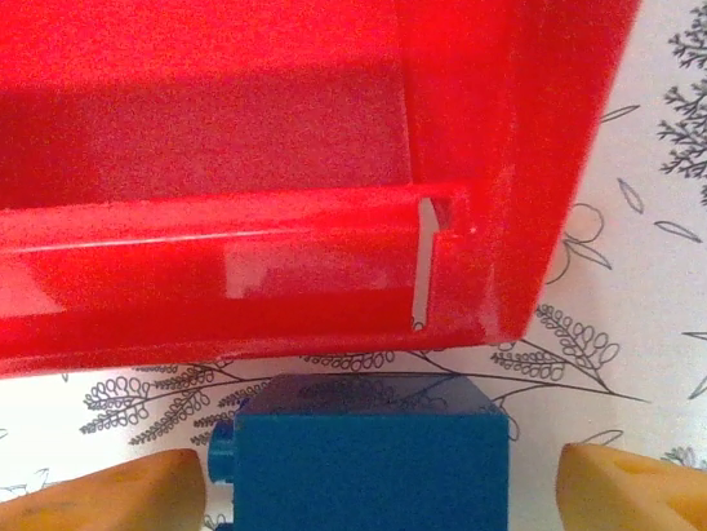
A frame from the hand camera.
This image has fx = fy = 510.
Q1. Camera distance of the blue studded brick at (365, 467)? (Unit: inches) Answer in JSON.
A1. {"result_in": 2.7}

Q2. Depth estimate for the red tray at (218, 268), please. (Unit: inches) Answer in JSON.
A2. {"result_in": 2.4}

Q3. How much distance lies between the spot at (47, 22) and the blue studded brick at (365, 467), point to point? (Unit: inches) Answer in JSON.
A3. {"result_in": 4.0}

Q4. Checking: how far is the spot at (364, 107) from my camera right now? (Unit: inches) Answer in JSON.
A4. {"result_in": 3.9}

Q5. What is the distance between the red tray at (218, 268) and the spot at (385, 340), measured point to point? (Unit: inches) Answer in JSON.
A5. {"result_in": 0.9}

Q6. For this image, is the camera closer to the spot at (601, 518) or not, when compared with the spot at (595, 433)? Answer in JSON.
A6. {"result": true}

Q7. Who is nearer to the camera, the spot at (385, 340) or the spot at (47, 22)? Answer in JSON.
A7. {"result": "spot at (385, 340)"}

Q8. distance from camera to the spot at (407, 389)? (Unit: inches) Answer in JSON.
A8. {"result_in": 3.4}

